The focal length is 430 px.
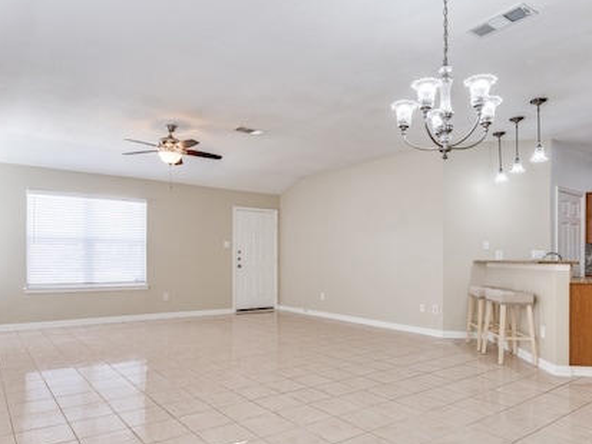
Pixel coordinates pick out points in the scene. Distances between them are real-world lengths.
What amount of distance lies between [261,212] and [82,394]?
18.7 ft

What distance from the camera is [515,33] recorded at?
3066 mm

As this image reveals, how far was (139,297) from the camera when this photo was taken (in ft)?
23.6

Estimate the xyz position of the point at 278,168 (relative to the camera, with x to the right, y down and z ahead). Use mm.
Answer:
(-301, -899, 7450)

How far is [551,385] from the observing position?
374cm

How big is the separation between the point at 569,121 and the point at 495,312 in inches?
93.3

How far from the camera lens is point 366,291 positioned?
22.9 ft

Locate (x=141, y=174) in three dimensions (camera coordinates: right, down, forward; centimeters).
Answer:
(-255, -78, 711)

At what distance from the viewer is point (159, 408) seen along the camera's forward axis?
10.1 feet

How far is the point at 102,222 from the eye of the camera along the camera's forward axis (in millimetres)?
6941

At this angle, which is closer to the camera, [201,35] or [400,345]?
[201,35]

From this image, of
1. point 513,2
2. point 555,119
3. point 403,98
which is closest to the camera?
point 513,2

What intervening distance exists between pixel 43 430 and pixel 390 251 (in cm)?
511

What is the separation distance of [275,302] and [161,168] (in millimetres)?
3589

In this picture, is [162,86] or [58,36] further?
[162,86]

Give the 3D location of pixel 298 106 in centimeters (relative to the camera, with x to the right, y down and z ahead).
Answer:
(2, -115, 445)

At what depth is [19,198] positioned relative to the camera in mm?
6243

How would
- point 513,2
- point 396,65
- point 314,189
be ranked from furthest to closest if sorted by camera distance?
point 314,189 → point 396,65 → point 513,2

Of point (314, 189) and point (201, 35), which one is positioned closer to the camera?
point (201, 35)

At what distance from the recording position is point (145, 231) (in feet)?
24.0

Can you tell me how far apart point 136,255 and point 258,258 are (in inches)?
94.8

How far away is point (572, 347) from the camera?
411 cm

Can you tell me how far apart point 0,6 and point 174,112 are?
200 centimetres
